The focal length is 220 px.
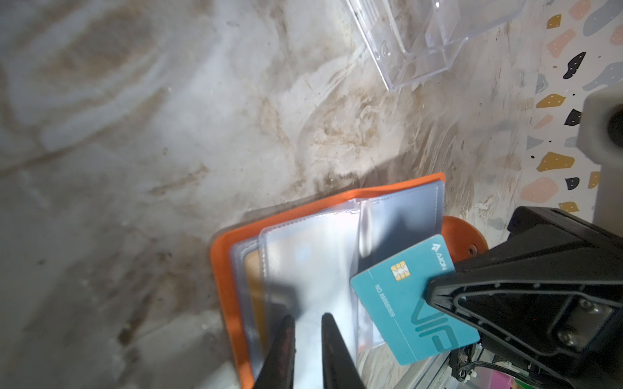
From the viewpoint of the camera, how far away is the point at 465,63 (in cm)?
20.0

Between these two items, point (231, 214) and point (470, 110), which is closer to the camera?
point (231, 214)

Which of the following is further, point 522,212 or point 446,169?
point 446,169

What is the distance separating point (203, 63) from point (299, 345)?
114 mm

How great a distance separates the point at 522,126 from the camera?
15.70 inches

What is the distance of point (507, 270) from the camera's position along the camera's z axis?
0.11 metres

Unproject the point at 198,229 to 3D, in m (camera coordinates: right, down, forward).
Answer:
(-0.038, 0.008, 0.077)

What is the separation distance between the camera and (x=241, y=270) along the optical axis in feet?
0.28

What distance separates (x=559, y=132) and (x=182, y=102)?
0.72m

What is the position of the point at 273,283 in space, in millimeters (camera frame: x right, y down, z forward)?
(-14, 31, 92)

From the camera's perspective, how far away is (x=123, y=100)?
0.06 m

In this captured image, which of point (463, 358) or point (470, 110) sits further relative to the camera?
point (463, 358)

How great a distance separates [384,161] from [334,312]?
0.300 ft

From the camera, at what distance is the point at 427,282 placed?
0.403 ft

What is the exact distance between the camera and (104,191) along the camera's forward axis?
6.0cm

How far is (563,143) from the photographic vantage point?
469 millimetres

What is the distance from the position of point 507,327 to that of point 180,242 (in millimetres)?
169
